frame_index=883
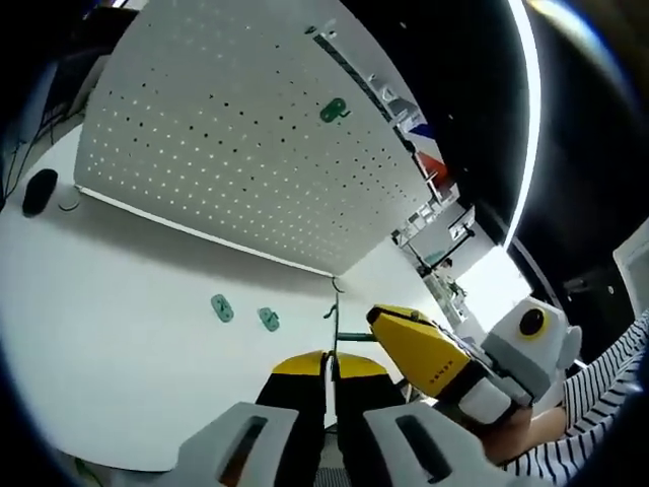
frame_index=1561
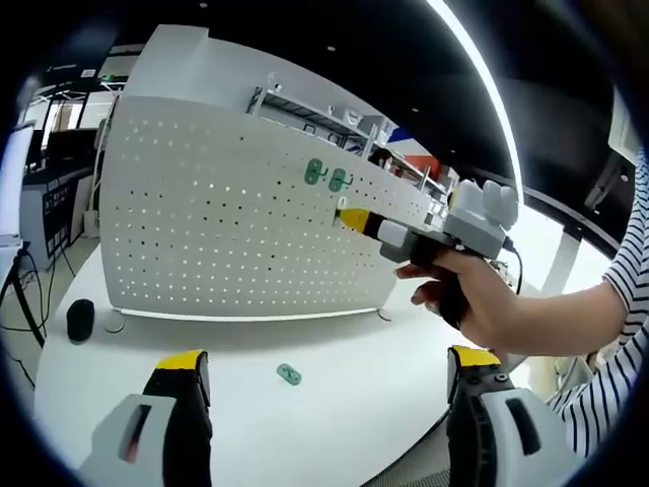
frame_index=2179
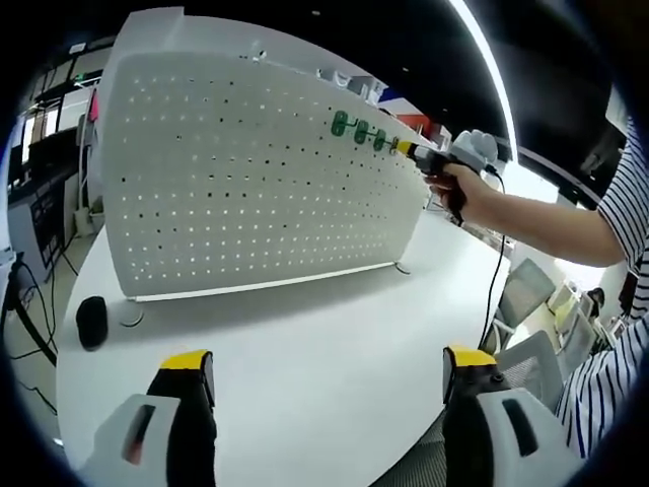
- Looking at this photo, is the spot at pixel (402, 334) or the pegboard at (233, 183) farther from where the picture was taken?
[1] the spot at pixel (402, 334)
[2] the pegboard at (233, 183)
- [1] the spot at pixel (402, 334)
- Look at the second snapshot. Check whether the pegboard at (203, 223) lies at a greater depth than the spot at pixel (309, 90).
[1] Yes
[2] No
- [2] No
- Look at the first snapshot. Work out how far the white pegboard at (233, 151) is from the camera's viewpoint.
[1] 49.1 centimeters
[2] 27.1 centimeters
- [2] 27.1 centimeters
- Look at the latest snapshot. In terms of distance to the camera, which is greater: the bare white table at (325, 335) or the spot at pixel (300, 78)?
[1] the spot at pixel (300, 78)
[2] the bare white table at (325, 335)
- [2] the bare white table at (325, 335)
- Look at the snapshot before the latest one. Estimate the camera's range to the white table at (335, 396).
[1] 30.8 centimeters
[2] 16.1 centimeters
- [1] 30.8 centimeters
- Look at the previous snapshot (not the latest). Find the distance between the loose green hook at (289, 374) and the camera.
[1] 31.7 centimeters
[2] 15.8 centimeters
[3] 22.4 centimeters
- [1] 31.7 centimeters
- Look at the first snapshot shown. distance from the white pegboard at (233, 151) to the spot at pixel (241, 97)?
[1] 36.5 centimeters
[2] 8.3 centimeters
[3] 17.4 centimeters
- [2] 8.3 centimeters
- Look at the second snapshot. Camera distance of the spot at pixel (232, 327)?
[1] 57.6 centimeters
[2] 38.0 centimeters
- [2] 38.0 centimeters
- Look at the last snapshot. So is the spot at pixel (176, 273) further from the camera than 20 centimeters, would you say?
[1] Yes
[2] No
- [1] Yes
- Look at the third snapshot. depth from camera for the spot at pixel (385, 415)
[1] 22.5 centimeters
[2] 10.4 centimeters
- [1] 22.5 centimeters
